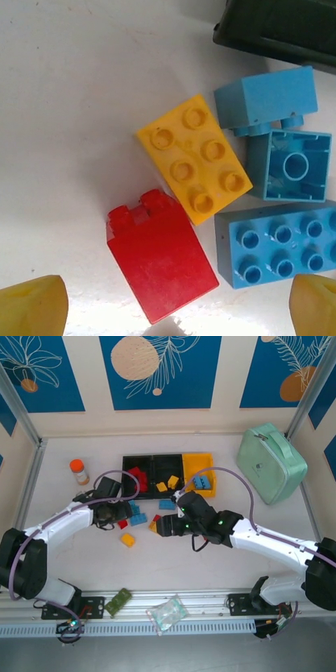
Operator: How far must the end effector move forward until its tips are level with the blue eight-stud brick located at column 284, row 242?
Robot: 4.5 cm
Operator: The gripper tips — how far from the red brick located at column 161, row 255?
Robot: 2.9 cm
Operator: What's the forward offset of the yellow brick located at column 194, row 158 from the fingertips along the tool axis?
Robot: 5.4 cm
